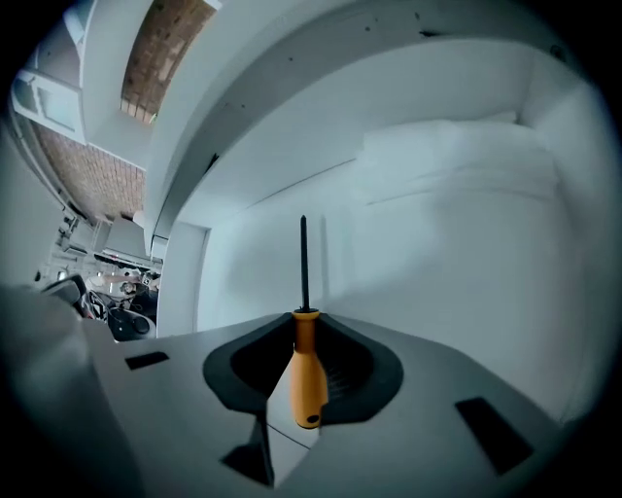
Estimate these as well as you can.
Q: Compare pixel [341, 264] with pixel [268, 216]: which one is closer to the camera?
A: Pixel [341, 264]
Q: Which one is closer to the lens, pixel [334, 152] or pixel [389, 199], in this image?
A: Pixel [389, 199]
Q: Estimate, in the real 3D scene, the distance from pixel [268, 216] to pixel [341, 264].
A: About 11.2 centimeters
Q: I want to know how far pixel [379, 138] is from pixel [417, 203].
A: About 5.7 centimeters
Q: In the actual world, pixel [334, 152] is how far from pixel [368, 214]?
A: About 6.4 centimeters
Q: Is pixel [368, 214] more than 5.3 centimeters from where the picture was taken?
A: Yes
Q: Where along the depth axis is pixel [417, 203], counting from the camera?
A: About 8.4 centimeters
Q: Need depth of pixel [379, 138] from the camera.
A: About 9.1 centimeters
